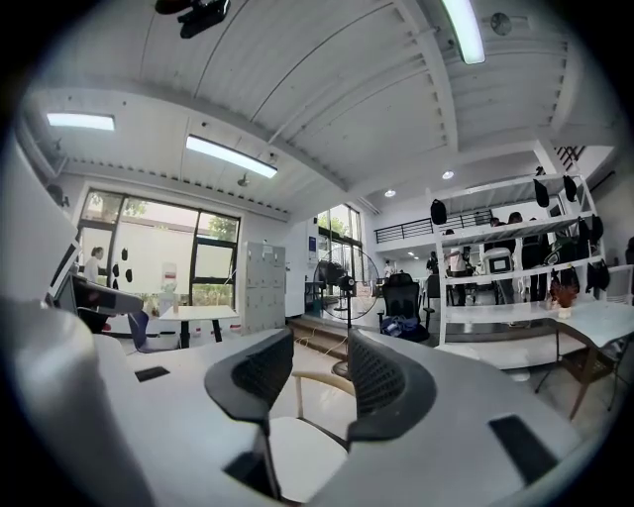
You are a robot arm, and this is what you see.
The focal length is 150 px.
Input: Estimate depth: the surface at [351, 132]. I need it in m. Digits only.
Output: 1.66
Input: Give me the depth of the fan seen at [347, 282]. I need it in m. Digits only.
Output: 1.64
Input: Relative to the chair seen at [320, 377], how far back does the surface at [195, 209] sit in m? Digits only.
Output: 2.14
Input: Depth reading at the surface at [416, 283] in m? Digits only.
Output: 1.92
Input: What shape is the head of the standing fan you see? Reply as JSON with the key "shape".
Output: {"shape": "round"}
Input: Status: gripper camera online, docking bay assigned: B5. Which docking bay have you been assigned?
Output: B5
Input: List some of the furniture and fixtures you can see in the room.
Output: Chairs, tables, shelves, lockers, windows, ceiling lights
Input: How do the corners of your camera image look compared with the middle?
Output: Dark, almost black
